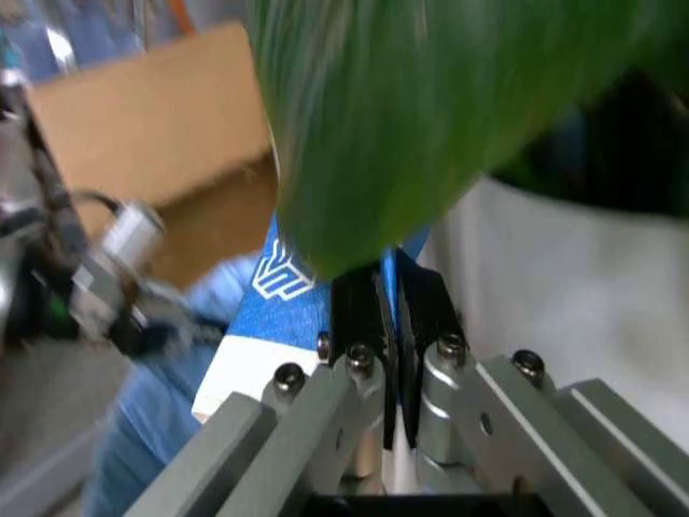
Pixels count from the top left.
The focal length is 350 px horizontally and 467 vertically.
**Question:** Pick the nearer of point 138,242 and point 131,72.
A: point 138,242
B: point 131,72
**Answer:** A

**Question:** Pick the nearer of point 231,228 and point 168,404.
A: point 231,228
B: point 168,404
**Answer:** B

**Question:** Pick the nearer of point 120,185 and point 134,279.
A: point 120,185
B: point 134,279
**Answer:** B

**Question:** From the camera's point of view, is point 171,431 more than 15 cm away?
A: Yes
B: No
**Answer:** A

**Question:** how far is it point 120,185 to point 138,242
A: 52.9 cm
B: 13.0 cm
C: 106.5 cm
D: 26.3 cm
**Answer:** D

